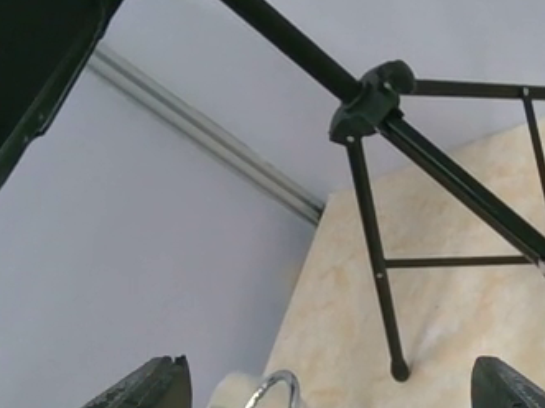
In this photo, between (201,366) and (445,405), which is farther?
(201,366)

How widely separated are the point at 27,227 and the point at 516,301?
0.58 meters

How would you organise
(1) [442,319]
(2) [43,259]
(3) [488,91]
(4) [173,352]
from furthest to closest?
1. (4) [173,352]
2. (2) [43,259]
3. (1) [442,319]
4. (3) [488,91]

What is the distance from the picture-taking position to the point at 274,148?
1042 mm

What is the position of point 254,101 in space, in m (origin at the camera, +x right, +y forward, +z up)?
(-0.021, 0.967, 0.134)

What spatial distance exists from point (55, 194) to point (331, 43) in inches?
15.32

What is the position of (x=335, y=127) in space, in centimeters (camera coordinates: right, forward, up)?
(4.7, 52.5, 5.5)

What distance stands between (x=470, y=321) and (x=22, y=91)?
476 millimetres

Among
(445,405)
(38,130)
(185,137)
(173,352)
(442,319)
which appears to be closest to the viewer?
(38,130)

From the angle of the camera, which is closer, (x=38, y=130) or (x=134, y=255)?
(x=38, y=130)

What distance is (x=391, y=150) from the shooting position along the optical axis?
941mm

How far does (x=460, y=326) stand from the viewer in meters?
0.70

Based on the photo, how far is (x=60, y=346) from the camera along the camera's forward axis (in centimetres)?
87.5

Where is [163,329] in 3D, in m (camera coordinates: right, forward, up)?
(-0.142, 0.954, -0.168)

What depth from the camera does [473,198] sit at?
18.87 inches

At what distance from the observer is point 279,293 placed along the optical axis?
3.503 feet

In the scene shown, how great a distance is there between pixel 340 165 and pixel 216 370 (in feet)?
1.10

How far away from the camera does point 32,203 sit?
2.956 ft

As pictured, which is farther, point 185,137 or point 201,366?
point 185,137

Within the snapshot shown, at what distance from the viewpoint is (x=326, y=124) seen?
0.95 m

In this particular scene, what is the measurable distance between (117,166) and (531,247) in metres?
0.63

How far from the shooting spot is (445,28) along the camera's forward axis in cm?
73.6

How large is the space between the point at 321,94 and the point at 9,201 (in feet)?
1.31
